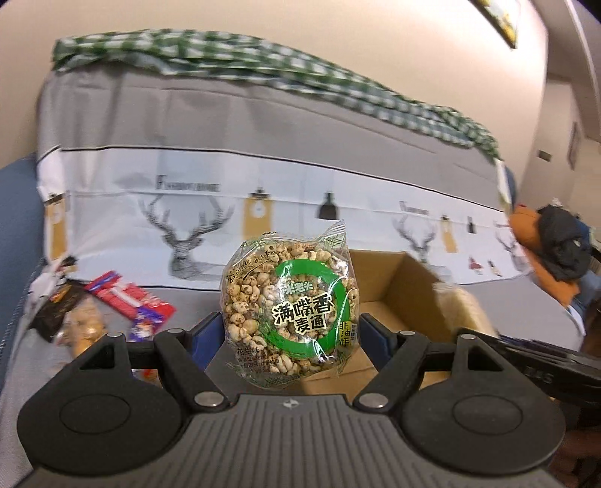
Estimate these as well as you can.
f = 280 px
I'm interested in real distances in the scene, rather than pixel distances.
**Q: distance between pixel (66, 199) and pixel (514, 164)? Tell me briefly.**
Best guess: 220.5 cm.

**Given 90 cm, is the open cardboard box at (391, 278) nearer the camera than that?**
yes

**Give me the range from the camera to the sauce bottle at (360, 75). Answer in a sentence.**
I can't find the sauce bottle in this picture.

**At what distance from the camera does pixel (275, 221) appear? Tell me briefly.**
Depth: 60.5 cm.

